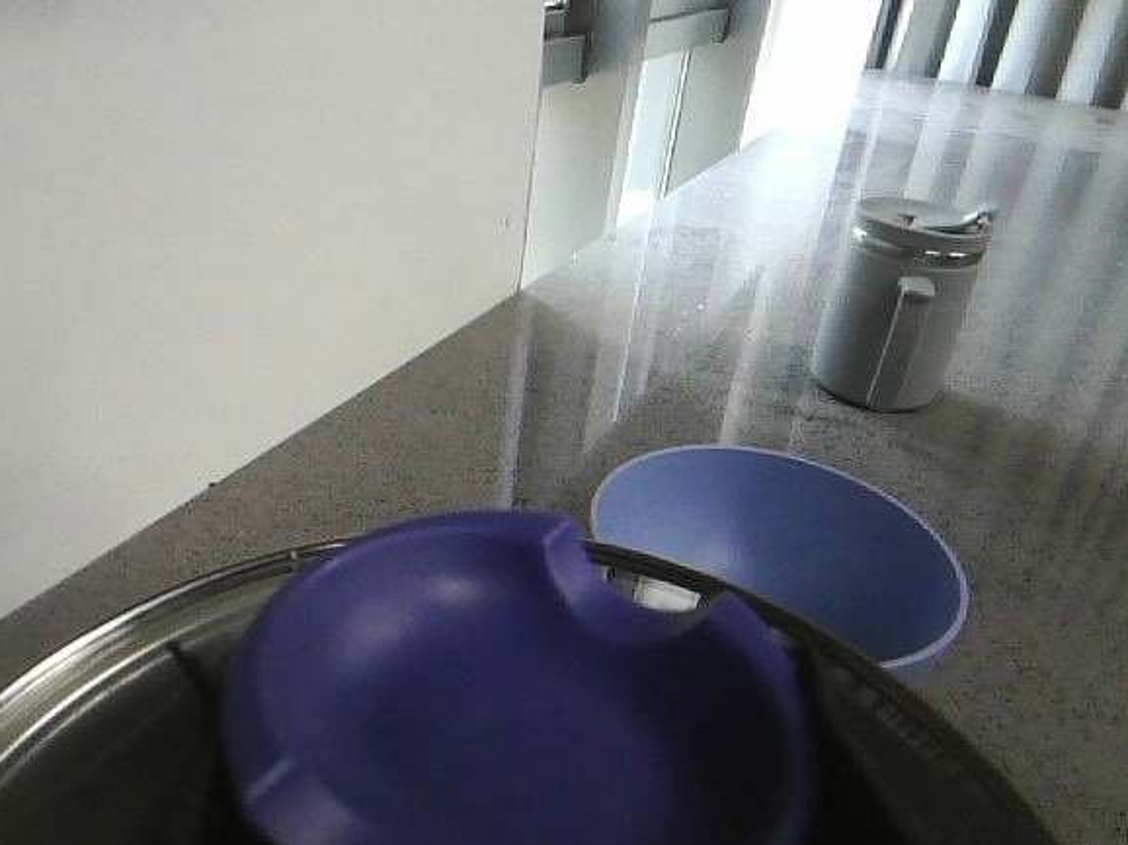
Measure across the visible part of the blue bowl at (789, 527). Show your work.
Actual size ~ 14.6 cm
Edges: (627, 463), (964, 617)
Size in the image = sqrt((964 - 627)**2 + (617 - 463)**2) = 371 px
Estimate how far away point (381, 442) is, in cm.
54.4
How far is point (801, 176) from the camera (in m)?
1.16
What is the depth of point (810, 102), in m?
1.62
